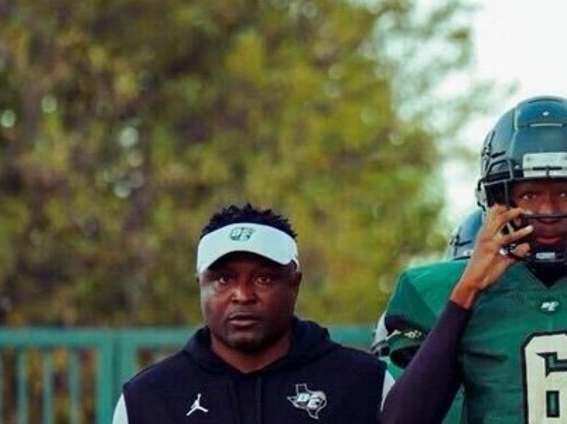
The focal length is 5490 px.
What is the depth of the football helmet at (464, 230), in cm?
1403.1
